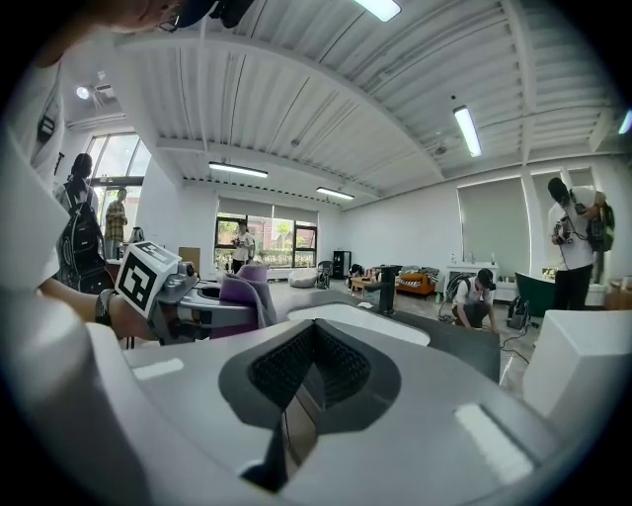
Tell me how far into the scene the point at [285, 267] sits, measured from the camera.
4.95 m

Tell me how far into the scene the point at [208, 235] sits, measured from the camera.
3.71 m

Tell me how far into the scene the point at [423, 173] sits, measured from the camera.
2.85 m

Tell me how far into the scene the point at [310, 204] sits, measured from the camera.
5.23 m

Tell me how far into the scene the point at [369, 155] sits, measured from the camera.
2.58 m

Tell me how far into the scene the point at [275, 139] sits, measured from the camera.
2.22 m

